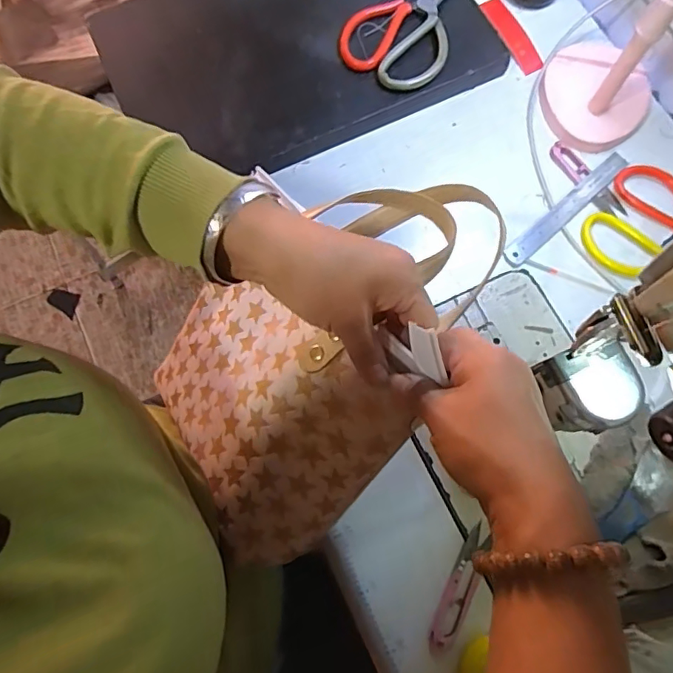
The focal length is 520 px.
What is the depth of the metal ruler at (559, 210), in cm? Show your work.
Edge pixels: (507, 262), (624, 158)
Actual size: about 15.7 cm
Size in the image = sqrt((624 - 507)^2 + (262 - 158)^2) = 157 px
Distance from the camera = focal length * actual size / size in the image = 520 * 15.7 / 157 = 52.0 cm
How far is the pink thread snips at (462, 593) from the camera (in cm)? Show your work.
Edge pixels: (481, 524), (430, 647)
Actual size: about 10.9 cm
Size in the image = sqrt((481 - 430)^2 + (647 - 524)^2) = 133 px
Distance from the camera = focal length * actual size / size in the image = 520 * 10.9 / 133 = 42.6 cm
